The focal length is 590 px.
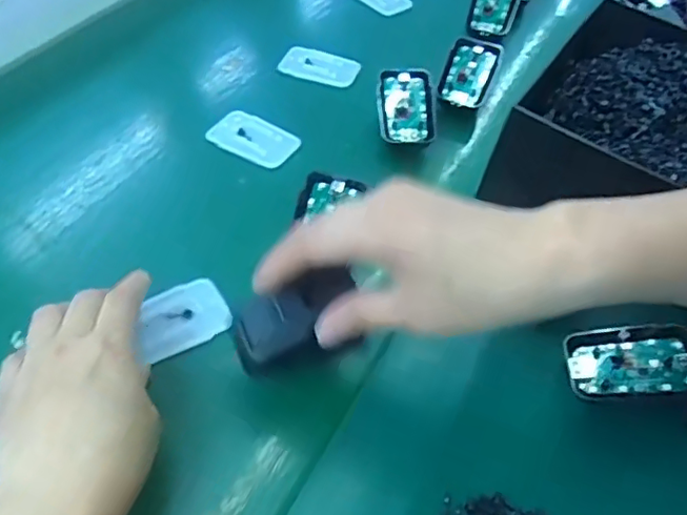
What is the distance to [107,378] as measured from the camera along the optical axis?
25.9 centimetres

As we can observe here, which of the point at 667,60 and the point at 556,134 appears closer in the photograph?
the point at 556,134

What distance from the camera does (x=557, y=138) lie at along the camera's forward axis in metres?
0.362

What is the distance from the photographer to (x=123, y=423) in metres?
0.254

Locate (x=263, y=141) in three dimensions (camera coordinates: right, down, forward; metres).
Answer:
(-0.064, -0.093, 0.469)

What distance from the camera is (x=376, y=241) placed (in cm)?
24.3

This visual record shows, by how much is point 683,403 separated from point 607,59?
24.9 cm

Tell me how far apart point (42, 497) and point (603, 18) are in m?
0.483

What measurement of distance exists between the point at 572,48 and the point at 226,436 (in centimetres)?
37.2

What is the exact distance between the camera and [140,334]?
0.347 m

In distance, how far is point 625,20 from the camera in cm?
45.9

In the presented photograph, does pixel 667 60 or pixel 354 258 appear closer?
pixel 354 258

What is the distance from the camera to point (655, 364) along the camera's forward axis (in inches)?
12.98

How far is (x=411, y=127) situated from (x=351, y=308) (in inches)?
9.06

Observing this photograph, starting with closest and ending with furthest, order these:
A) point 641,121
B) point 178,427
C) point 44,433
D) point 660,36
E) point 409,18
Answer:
point 44,433 < point 178,427 < point 641,121 < point 660,36 < point 409,18

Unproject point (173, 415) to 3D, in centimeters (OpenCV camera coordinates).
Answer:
(-9.6, 8.9, 33.2)

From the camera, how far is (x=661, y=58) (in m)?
0.421

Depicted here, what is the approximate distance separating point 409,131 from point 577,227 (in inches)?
9.12

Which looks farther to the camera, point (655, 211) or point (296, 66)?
point (296, 66)

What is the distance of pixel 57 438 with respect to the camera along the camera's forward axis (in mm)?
230

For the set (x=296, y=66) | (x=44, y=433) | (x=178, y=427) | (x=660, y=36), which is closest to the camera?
(x=44, y=433)

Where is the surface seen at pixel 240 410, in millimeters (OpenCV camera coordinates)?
(-60, 89, 344)

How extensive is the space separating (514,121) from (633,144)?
8.0 cm
